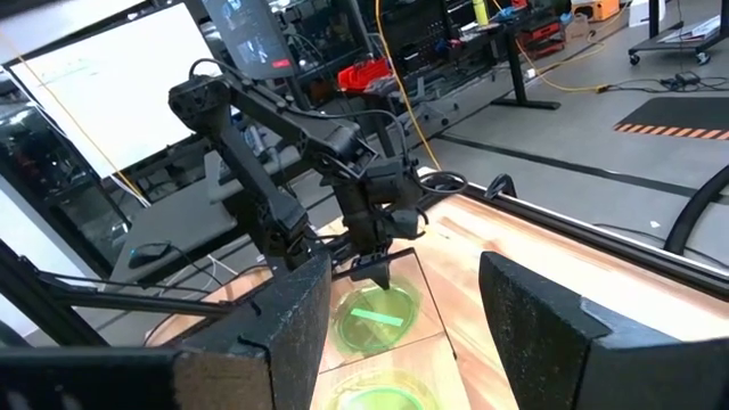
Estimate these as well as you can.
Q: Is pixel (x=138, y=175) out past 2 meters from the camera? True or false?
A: true
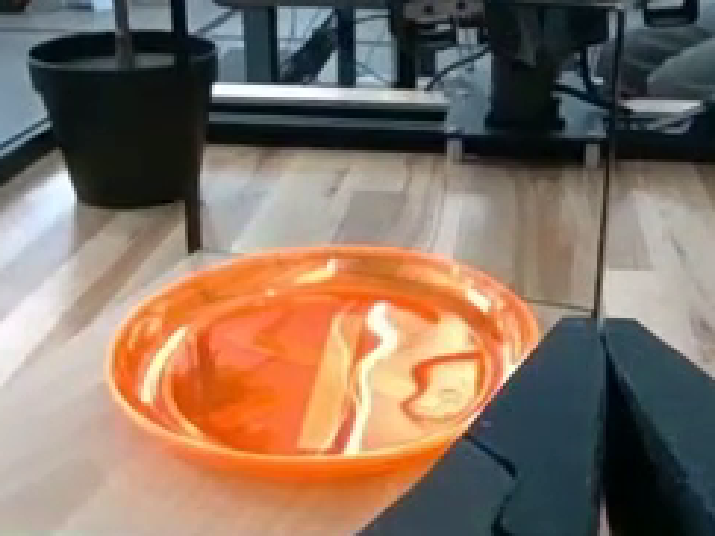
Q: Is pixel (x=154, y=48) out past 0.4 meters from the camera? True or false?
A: true
